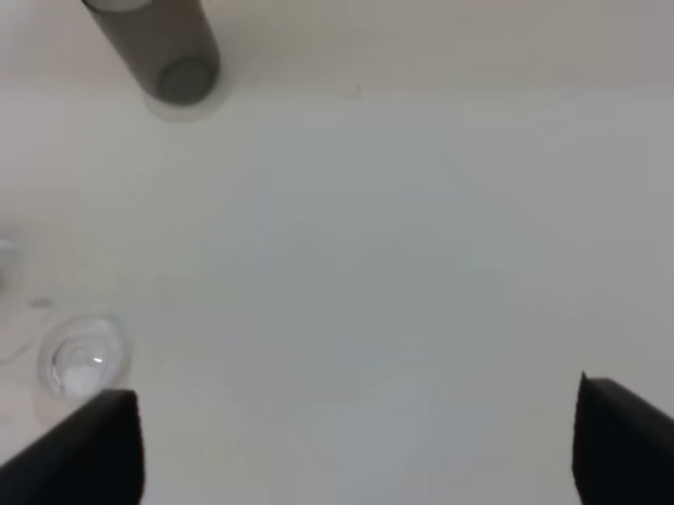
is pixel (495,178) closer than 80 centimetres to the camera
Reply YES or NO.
YES
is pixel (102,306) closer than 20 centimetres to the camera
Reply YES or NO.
NO
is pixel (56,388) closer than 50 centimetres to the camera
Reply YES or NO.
YES
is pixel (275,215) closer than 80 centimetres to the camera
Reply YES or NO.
YES
